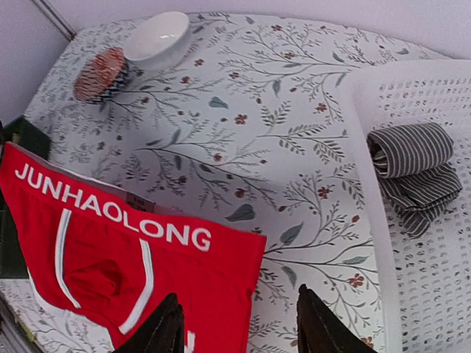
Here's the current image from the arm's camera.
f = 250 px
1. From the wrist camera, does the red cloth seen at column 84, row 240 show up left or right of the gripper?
left
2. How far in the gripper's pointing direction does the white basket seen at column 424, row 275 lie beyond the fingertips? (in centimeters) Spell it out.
eight centimetres
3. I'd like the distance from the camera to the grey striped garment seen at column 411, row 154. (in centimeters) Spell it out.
twenty-one centimetres
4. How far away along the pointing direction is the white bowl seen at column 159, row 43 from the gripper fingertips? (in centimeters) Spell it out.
thirty-nine centimetres
